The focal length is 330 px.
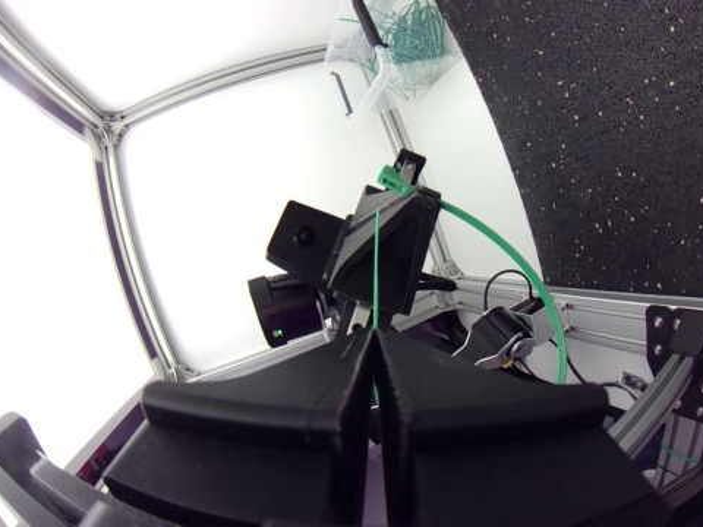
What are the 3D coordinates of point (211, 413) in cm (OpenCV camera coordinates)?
(-1.9, 2.0, 3.9)

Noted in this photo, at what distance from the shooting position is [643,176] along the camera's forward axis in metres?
0.255

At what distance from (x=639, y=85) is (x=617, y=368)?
0.416 meters

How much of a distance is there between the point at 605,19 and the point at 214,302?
90.9cm

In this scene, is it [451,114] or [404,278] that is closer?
[404,278]

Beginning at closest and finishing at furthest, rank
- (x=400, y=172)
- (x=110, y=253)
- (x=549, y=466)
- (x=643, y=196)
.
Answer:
(x=549, y=466)
(x=400, y=172)
(x=643, y=196)
(x=110, y=253)

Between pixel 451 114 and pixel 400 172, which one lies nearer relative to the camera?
pixel 400 172

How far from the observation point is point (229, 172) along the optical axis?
76.9cm

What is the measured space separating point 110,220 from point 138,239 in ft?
0.305

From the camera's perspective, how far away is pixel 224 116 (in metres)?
0.759

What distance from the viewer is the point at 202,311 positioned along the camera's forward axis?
2.523 feet

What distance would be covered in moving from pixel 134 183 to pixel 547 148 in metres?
0.909

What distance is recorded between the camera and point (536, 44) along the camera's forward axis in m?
0.316

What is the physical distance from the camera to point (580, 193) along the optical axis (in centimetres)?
36.2

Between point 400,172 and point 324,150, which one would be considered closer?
point 400,172

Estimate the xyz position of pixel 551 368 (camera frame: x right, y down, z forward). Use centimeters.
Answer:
(39.7, 21.8, 56.1)

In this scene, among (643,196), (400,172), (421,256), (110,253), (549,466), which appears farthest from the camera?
(110,253)

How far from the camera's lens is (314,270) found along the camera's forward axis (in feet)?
0.750

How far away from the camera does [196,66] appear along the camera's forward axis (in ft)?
2.154

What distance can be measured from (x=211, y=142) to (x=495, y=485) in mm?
881

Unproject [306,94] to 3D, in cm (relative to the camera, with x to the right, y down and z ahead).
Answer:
(-12.5, -44.5, 79.7)

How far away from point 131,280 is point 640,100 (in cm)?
99.6

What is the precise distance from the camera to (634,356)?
13.59 inches
